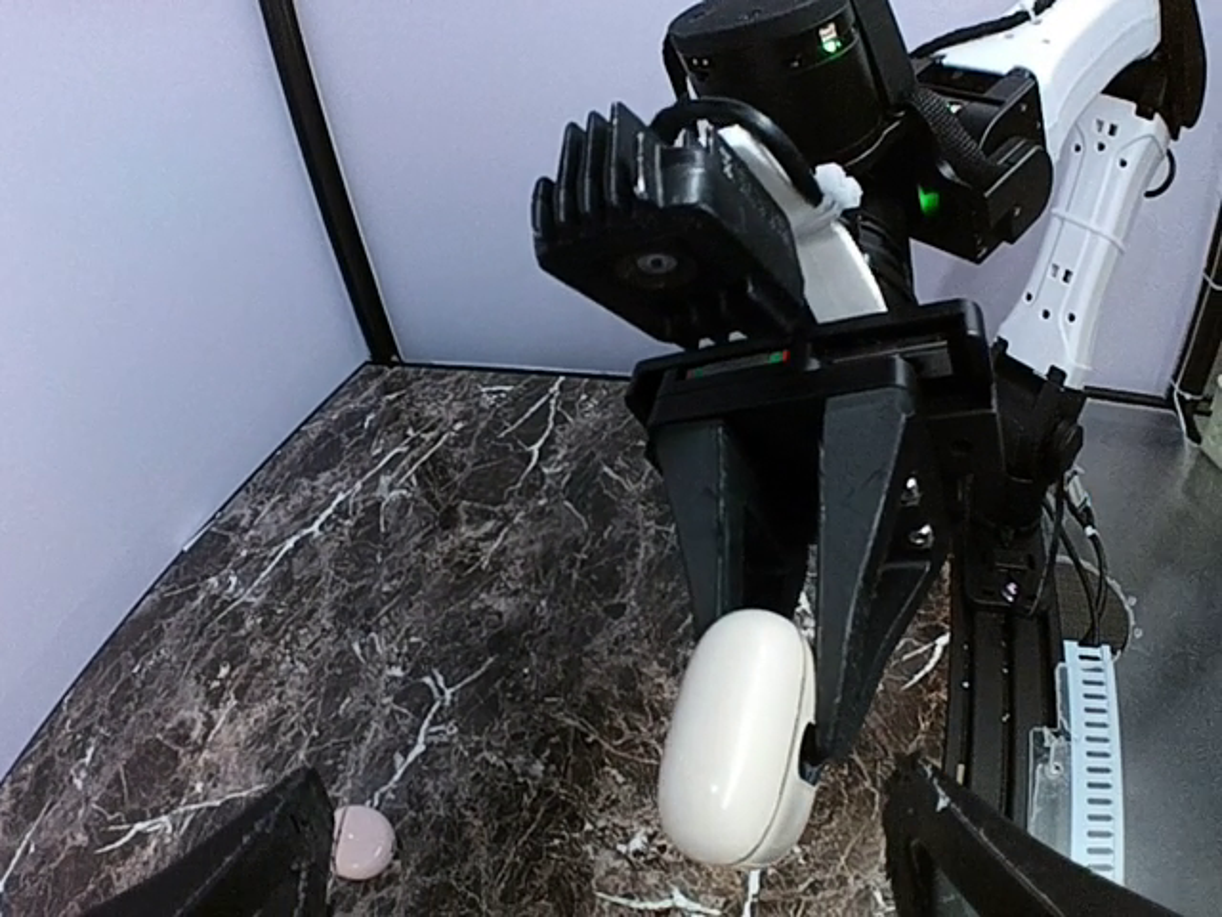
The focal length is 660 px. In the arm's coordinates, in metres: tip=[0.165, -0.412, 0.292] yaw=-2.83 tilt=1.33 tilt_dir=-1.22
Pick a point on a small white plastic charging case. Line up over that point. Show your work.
Small white plastic charging case: pixel (736, 801)
Going straight down, the gripper lands: below the picture
Offset right in the picture: about 0.021 m
Offset up in the picture: about 0.006 m
Picture right, in the arm's axes = (cos(yaw), sin(yaw)) = (cos(-2.83), sin(-2.83)) = (-0.952, -0.307)
Picture up, in the arm's axes = (-sin(yaw), cos(yaw)) = (0.307, -0.952)
Move = offset right * picture right + offset up * picture up = 0.021 * (-0.952, -0.307) + 0.006 * (0.307, -0.952) = (-0.018, -0.012) m
Target = tip + move = (0.165, -0.412) + (-0.018, -0.012) = (0.147, -0.424) m
Length of the move = sqrt((-0.018)^2 + (-0.012)^2) = 0.022 m
Already lined up (within 0.02 m)? 0.022 >= 0.02, so no
